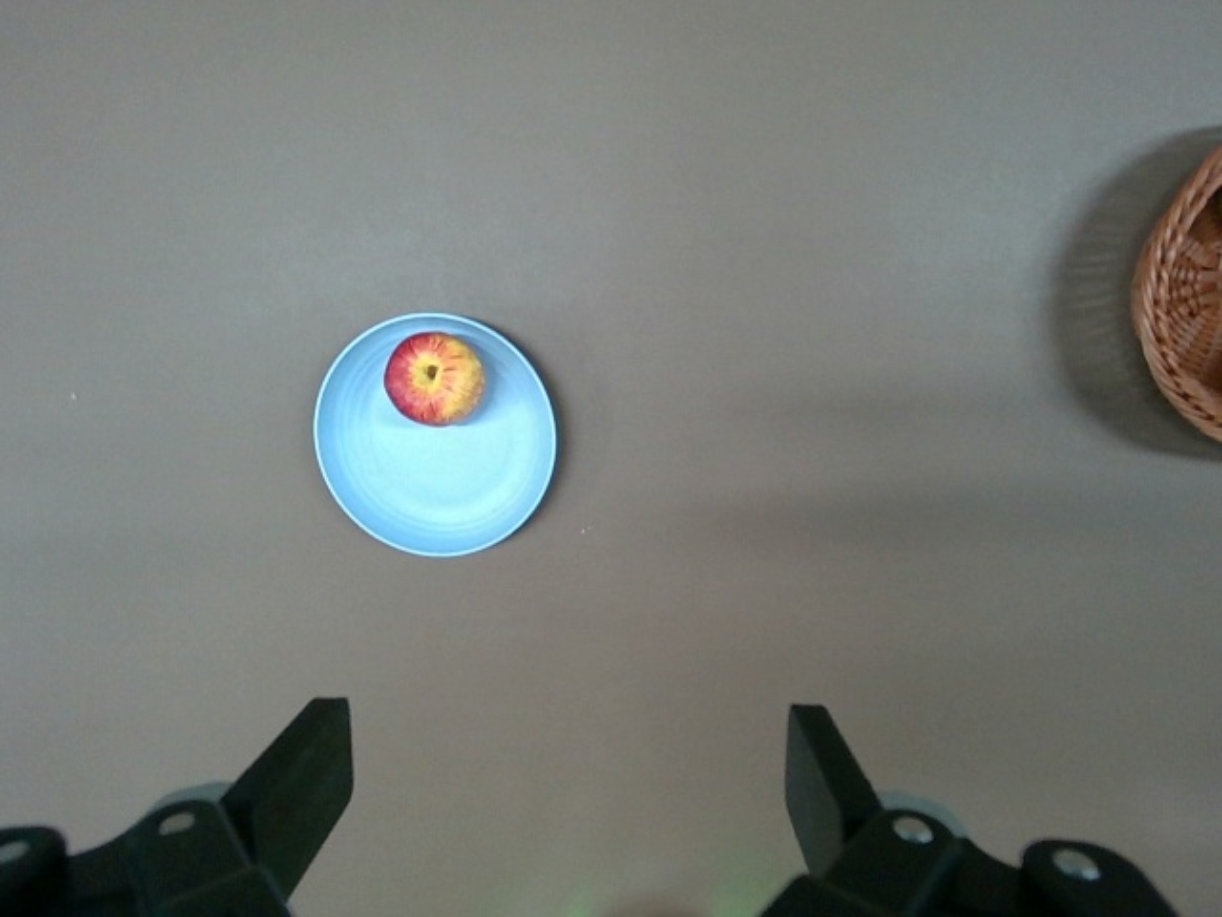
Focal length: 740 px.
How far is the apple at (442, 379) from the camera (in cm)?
54.0
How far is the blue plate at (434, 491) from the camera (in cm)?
60.9
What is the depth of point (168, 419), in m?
0.63
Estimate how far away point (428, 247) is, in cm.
59.3
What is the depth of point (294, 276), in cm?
60.1
